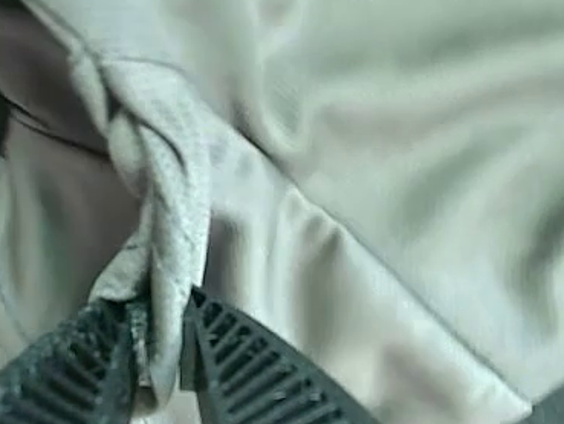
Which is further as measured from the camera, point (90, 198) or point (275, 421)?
point (90, 198)

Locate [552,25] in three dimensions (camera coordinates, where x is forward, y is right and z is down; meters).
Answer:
(0.159, 0.058, -0.041)

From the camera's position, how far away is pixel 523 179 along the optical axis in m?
0.17

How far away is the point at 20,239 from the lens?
14.8 centimetres

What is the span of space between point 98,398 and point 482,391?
9.8cm

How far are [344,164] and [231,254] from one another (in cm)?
3.3

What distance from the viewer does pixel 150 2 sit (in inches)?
5.35

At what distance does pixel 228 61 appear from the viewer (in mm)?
145

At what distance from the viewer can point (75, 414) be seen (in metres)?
0.10

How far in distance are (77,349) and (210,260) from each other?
0.05m

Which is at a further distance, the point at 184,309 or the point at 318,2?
the point at 318,2

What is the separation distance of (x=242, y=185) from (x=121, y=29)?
0.04 m

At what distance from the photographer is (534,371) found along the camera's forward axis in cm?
17.1

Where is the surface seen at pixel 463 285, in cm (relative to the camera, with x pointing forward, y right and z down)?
(16.5, 4.1, 1.6)

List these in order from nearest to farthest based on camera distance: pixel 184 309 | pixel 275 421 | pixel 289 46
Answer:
pixel 275 421 → pixel 184 309 → pixel 289 46

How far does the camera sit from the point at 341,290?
0.519 ft

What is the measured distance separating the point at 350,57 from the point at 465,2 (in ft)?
0.09

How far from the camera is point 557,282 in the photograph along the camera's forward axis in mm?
168

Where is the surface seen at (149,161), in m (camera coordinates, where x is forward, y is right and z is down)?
(0.131, -0.025, -0.010)

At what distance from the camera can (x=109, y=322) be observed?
0.12 meters

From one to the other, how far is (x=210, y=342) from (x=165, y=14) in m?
0.07

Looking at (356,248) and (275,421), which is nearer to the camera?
(275,421)

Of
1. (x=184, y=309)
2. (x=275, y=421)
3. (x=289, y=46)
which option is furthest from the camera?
(x=289, y=46)
